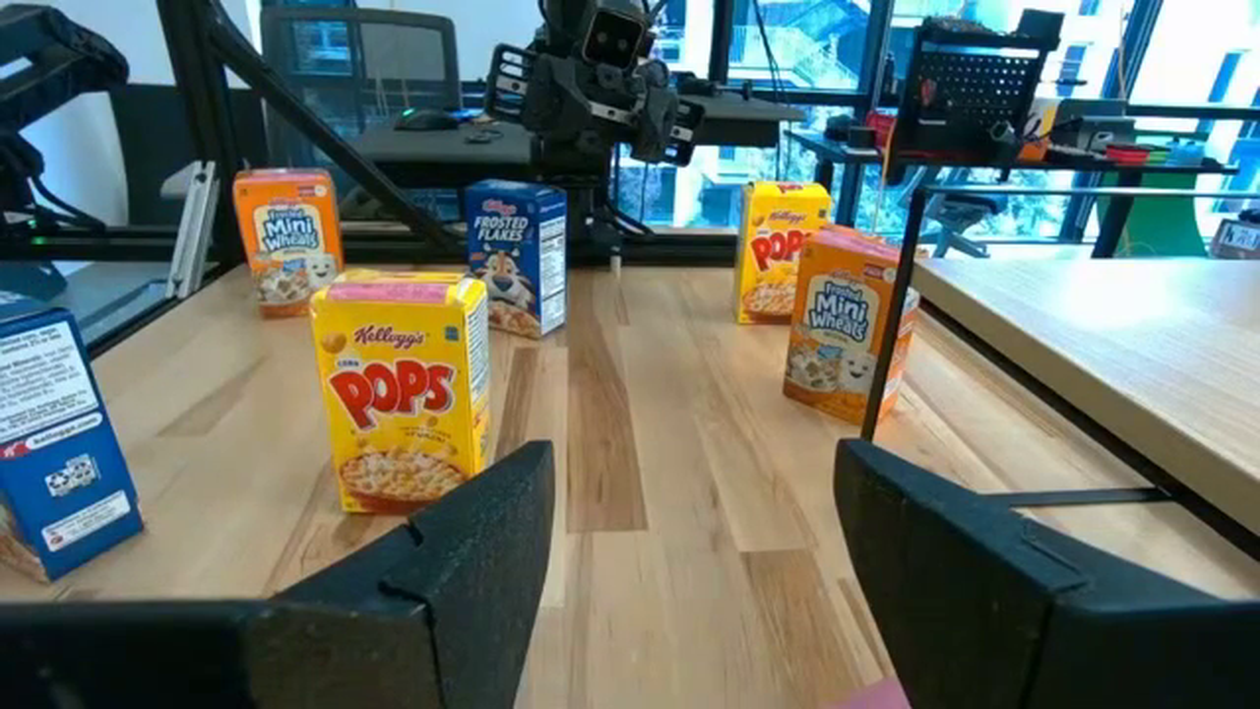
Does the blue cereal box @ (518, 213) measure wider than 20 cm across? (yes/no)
no
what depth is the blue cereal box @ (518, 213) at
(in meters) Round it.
0.51 m
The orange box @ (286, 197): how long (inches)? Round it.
5 in
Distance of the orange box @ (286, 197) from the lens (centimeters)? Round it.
53 cm
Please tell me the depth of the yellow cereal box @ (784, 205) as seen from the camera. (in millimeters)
554 mm
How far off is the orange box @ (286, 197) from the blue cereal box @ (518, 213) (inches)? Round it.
8 in
